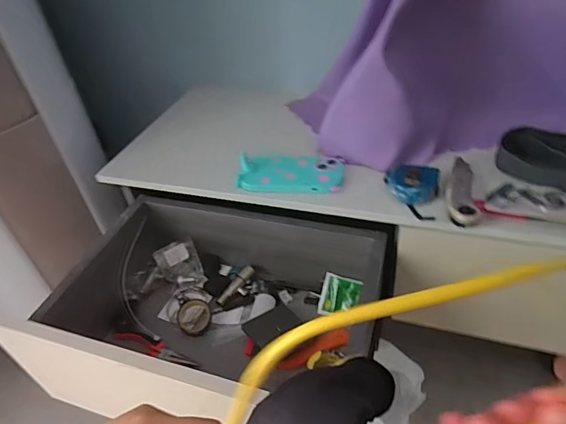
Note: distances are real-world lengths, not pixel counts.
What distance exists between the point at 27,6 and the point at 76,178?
0.29 meters

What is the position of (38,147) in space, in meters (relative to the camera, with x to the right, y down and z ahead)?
(-0.412, -0.108, 0.711)

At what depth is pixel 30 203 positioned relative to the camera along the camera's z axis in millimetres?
732

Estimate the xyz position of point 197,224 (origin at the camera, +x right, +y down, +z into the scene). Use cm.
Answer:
(-15.7, 2.3, 77.7)

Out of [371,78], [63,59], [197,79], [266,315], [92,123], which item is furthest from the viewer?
[197,79]

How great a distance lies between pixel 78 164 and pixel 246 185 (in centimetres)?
36.0

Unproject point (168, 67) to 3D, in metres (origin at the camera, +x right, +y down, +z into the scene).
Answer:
(-0.255, -0.322, 0.940)

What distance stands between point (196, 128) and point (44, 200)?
1.240 ft

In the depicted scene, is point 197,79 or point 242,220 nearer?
point 242,220

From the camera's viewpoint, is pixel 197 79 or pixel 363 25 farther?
pixel 197 79

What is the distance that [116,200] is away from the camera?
837mm

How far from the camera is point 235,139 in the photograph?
3.441 feet

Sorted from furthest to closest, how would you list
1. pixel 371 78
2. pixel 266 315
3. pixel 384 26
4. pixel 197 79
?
pixel 197 79
pixel 266 315
pixel 371 78
pixel 384 26

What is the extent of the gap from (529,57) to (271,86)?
0.57m

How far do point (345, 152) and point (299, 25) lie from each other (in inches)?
19.25

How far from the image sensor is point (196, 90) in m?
0.99

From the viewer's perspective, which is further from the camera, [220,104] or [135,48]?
[220,104]

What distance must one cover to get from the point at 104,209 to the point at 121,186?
12.6 cm

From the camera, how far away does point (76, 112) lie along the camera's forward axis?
0.81 m

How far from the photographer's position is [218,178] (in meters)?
1.04

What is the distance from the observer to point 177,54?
37.09 inches

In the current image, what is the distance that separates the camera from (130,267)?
73.7 centimetres

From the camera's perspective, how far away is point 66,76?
77.6cm
